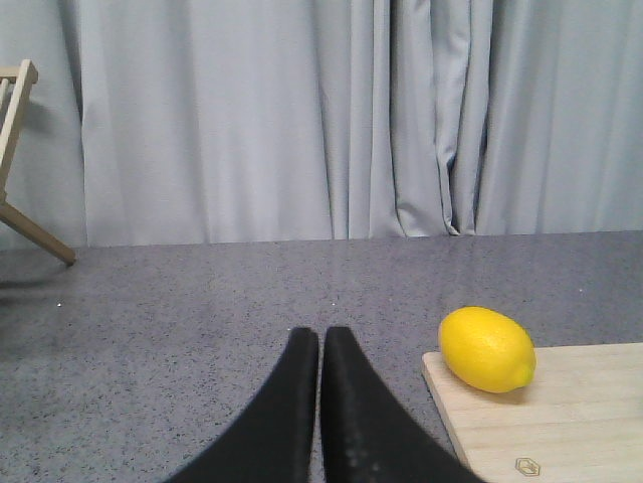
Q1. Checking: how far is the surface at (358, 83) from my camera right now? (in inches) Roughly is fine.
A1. 28in

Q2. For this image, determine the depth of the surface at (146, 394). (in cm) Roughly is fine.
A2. 45cm

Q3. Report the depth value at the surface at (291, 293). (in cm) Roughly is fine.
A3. 63cm

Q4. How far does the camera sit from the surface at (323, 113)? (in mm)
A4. 747mm

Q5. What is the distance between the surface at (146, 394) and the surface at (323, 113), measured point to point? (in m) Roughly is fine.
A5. 0.46m

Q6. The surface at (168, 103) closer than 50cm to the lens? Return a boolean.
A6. False

